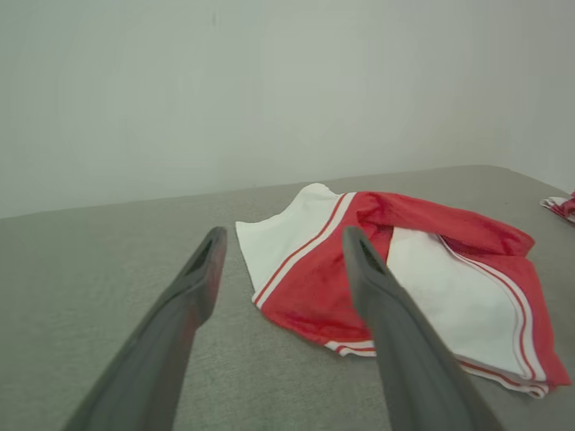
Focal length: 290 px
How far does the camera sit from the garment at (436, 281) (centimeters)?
The camera sees the garment at (436, 281) at a depth of 23.4 centimeters.
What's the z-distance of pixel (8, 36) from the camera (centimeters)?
Relative to the camera, pixel (8, 36) sits at a depth of 39.0 centimeters.
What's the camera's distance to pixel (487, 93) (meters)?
The estimated depth of pixel (487, 93) from the camera is 0.730 meters.
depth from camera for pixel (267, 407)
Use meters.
From the viewpoint of this photo, pixel (267, 407) is 0.188 meters away.
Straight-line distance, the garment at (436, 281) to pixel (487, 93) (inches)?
From the garment at (436, 281) to pixel (487, 93) it is 28.6 inches.
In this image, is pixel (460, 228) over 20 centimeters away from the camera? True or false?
True.
